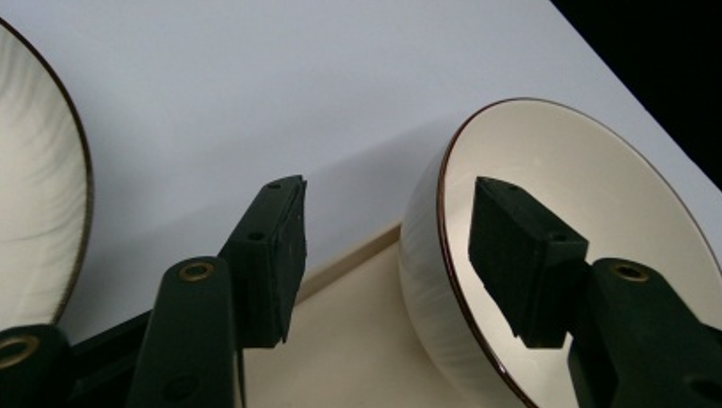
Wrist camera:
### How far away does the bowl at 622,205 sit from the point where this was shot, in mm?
About 159mm

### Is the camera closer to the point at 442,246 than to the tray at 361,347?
Yes

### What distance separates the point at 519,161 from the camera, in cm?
About 16.6cm

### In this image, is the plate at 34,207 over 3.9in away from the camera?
Yes

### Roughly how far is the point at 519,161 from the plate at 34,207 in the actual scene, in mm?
About 181mm

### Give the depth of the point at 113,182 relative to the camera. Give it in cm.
About 14.0cm

